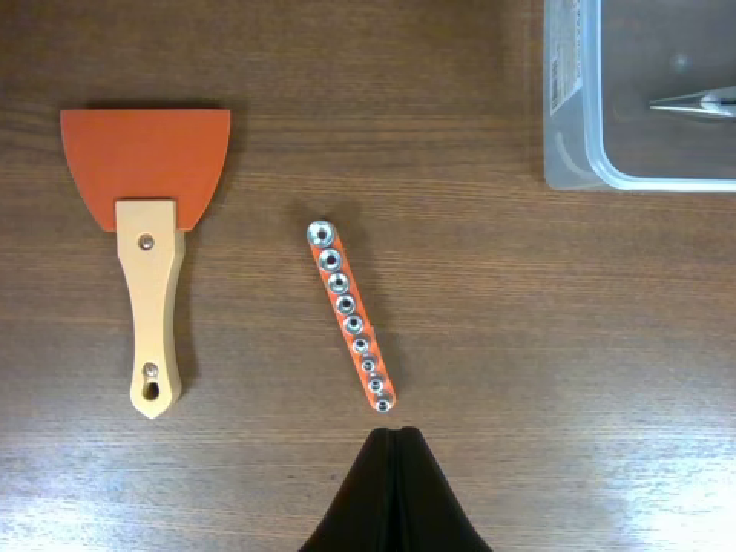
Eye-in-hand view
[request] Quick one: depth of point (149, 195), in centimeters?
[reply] 30.0 cm
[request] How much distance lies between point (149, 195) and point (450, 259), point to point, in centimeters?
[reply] 18.3 cm
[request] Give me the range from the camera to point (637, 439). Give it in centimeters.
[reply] 30.9 cm
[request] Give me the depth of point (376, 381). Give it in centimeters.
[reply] 30.0 cm
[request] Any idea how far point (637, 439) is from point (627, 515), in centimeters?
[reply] 5.1 cm
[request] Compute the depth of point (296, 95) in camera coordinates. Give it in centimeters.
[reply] 30.8 cm
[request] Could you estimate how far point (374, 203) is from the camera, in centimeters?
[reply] 30.9 cm
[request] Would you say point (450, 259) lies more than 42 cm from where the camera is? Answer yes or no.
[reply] no
